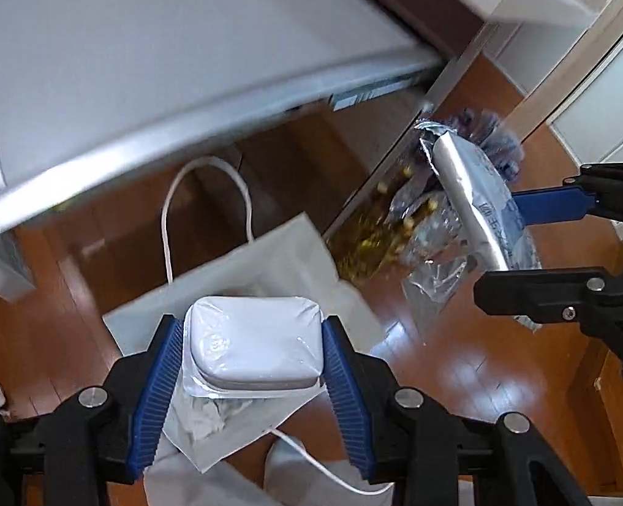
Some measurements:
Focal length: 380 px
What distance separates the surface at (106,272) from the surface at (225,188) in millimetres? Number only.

361

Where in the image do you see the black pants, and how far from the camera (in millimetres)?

not in the image

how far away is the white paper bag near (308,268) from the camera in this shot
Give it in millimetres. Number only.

427

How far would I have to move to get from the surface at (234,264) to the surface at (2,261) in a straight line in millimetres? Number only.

268

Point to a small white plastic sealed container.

(254,342)

